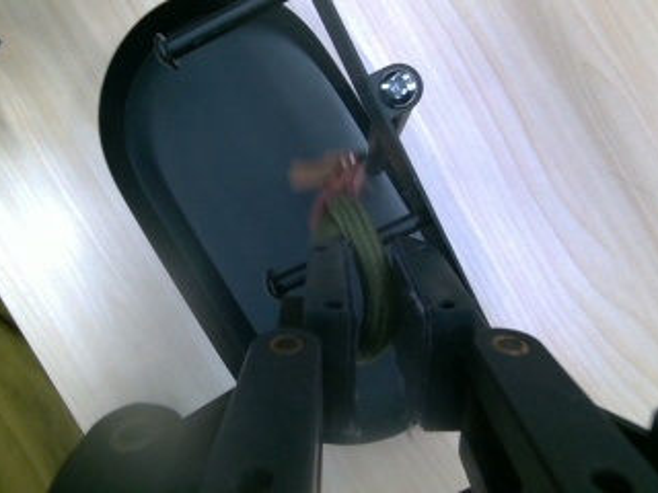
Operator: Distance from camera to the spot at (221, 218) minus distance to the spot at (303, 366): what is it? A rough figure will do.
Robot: 23cm
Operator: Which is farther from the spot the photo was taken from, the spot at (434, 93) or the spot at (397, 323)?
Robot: The spot at (434, 93)
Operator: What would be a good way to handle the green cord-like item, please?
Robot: Grip it gently but firmly.
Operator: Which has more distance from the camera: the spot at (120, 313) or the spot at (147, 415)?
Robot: The spot at (120, 313)
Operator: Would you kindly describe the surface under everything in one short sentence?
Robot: It is a pale surface with a wood-grain pattern.
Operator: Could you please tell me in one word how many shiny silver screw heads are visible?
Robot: One
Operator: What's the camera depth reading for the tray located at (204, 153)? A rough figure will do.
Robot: 30cm
